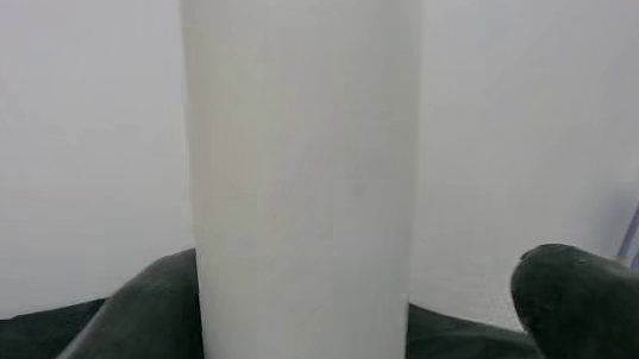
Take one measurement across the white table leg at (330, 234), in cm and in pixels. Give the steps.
Physical span ≈ 3.4 cm
Endpoints: (195, 238), (409, 233)
Apparent span = √((409 − 195)² + (238 − 233)²) = 214 px
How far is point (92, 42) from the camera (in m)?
0.475
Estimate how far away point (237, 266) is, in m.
0.071
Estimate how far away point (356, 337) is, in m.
0.074
